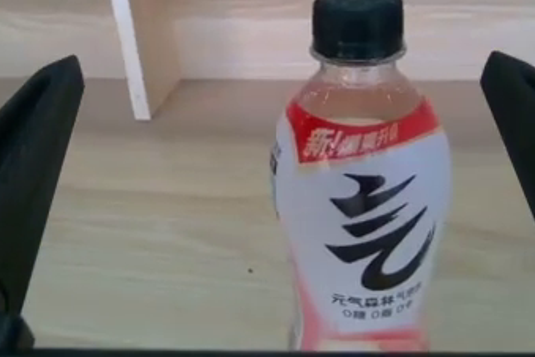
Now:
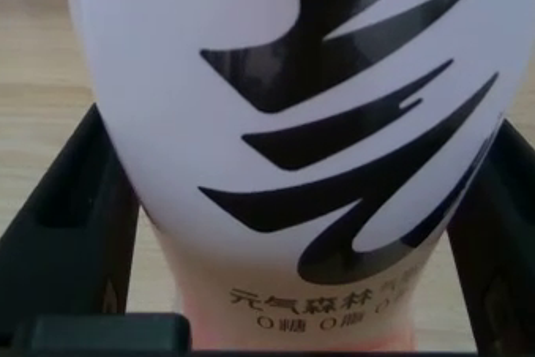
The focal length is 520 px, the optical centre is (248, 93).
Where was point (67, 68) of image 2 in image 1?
[192, 182]
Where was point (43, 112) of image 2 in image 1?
[178, 215]
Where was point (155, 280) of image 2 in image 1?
[264, 334]
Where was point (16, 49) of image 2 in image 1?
[154, 166]
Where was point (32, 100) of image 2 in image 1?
[170, 205]
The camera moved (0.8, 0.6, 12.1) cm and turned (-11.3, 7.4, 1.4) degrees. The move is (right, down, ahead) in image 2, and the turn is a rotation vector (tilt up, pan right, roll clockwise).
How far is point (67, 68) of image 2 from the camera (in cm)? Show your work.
In image 1: (192, 182)
Lens distortion: small
With the camera's turn undone = (192, 182) rotated by (11.3, -7.4, -1.4) degrees = (125, 81)
Shift in x = 125 - 67 = 58 px
Pixels from centre = 125 - 248 = -123 px
Depth = (focal length × move right - pixels from centre × move ahead) / shift = (520 × 0.8 - (-123) × 12.1) / 58 = (416 - (-1488.3)) / 58 = 1904.3 / 58 = 32.8 cm
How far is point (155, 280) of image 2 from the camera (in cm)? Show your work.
In image 1: (264, 334)
Lens distortion: small
With the camera's turn undone = (264, 334) rotated by (11.3, -7.4, -1.4) degrees = (202, 219)
Shift in y = 219 - 280 = -61 px
Pixels from centre = 219 - 93 = 126 px
Depth = (focal length × move down - pixels from centre × move ahead) / shift = (520 × 0.6 - 126 × 12.1) / (-61) = (312 - 1524.6) / (-61) = -1212.6 / (-61) = 19.9 cm
